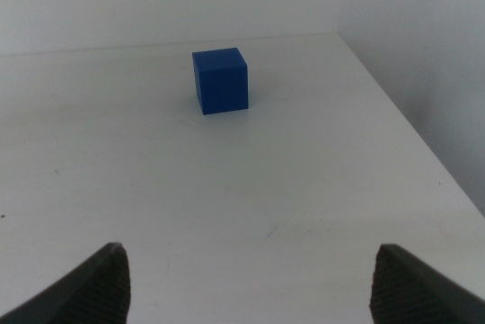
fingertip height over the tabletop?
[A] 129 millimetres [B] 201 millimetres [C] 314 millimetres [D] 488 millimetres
[A]
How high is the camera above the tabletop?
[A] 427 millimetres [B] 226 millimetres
[B]
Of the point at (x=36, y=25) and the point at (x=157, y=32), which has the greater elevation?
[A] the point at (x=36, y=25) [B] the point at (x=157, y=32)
[A]
